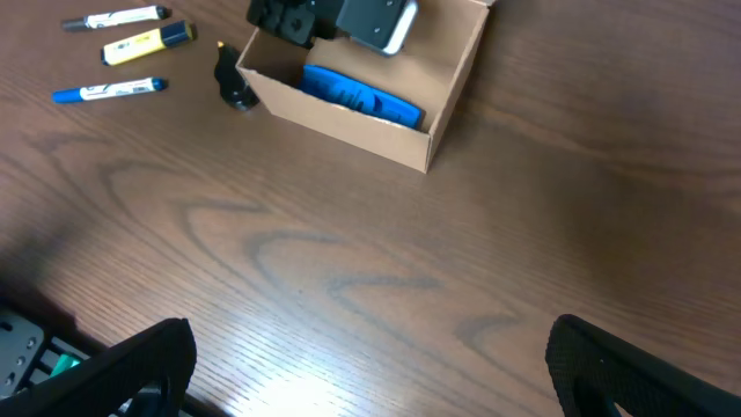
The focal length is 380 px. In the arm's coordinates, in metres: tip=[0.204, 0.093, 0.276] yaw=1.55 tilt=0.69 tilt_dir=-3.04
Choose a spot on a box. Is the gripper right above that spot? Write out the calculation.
Box: pixel (349, 116)
Going straight down, the gripper lands at: (396, 315)
Error right in the image: about -0.040 m
Error up in the image: about 0.175 m
Image right, in the arm's axes = (cos(yaw), sin(yaw)) = (cos(1.55), sin(1.55)) = (0.021, 1.000)
Image up, in the arm's axes = (-sin(yaw), cos(yaw)) = (-1.000, 0.021)
Move = error right * image right + error up * image up = -0.040 * (0.021, 1.000) + 0.175 * (-1.000, 0.021) = (-0.176, -0.036) m
Goal = tip + move = (0.204, 0.093) + (-0.176, -0.036) = (0.028, 0.057) m
Distance to move = sqrt((-0.176)^2 + (-0.036)^2) = 0.180 m
Lined up (within 0.02 m)? 0.180 >= 0.02, so no
